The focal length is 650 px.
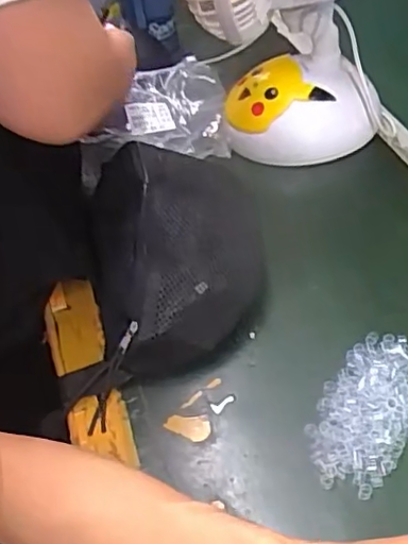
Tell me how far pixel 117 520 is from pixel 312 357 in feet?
0.720

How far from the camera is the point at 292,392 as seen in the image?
0.498m

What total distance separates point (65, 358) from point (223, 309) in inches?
5.59

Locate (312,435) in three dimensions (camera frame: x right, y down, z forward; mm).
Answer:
(79, 119, 462)

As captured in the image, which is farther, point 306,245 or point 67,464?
point 306,245

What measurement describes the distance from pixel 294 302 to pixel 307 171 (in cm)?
18.8

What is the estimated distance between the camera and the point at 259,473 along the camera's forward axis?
1.476 feet

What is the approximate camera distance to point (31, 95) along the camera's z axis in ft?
1.369

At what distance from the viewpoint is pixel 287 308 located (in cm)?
56.4

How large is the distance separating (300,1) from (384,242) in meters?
0.244

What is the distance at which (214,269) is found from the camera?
540 millimetres

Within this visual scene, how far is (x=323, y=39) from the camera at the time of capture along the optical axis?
69.7 centimetres

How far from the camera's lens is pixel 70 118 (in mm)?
440

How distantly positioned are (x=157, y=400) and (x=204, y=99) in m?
0.391

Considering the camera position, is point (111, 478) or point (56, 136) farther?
point (56, 136)

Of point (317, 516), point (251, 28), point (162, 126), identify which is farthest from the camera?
point (162, 126)

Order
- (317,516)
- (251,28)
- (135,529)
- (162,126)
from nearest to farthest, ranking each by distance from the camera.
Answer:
(135,529), (317,516), (251,28), (162,126)

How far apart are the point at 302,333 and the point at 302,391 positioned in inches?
2.66

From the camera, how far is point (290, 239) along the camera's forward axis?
0.614 metres

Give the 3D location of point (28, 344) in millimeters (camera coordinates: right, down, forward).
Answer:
(-163, 68, 601)

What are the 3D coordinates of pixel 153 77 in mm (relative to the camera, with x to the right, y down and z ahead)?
(-58, -225, 771)

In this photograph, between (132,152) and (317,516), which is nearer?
(317,516)

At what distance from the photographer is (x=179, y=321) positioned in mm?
503
